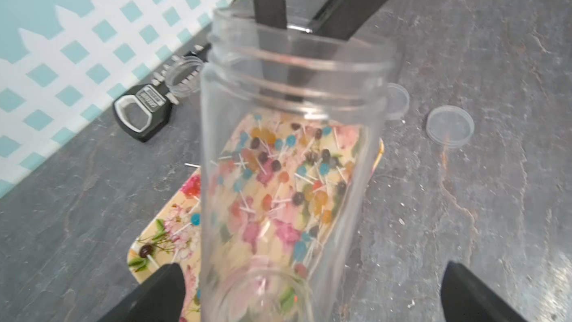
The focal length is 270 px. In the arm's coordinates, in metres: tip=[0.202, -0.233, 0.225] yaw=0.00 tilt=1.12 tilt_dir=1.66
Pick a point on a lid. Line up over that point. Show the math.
Lid: pixel (450, 123)
Going straight down, the gripper lands at: (351, 320)
Error right in the image ≈ 0.149 m
Error up in the image ≈ 0.200 m
Image right, in the arm's axes = (cos(yaw), sin(yaw)) = (cos(0.00), sin(0.00)) = (1.000, 0.000)
Image up, in the arm's axes = (-sin(yaw), cos(yaw)) = (0.000, 1.000)
Move = error right · image right + error up · image up = 0.149 · (1.000, 0.000) + 0.200 · (0.000, 1.000) = (0.149, 0.200) m
Target = tip + move = (0.202, -0.233) + (0.149, 0.200) = (0.351, -0.033) m
Distance to move = √(0.149² + 0.200²) = 0.249 m
Lined up before moving (within 0.02 m)? 0.249 ≥ 0.02, so no
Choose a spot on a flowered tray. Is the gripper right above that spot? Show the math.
Flowered tray: pixel (174, 245)
Going straight down, the gripper lands at: (351, 320)
Error right in the image ≈ -0.210 m
Error up in the image ≈ 0.075 m
Image right, in the arm's axes = (cos(yaw), sin(yaw)) = (cos(0.00), sin(0.00)) = (1.000, 0.000)
Image up, in the arm's axes = (-sin(yaw), cos(yaw)) = (0.000, 1.000)
Move = error right · image right + error up · image up = -0.210 · (1.000, 0.000) + 0.075 · (0.000, 1.000) = (-0.210, 0.075) m
Target = tip + move = (0.202, -0.233) + (-0.210, 0.075) = (-0.008, -0.158) m
Distance to move = √((-0.210)² + 0.075²) = 0.223 m
Lined up (within 0.02 m)? 0.223 ≥ 0.02, so no
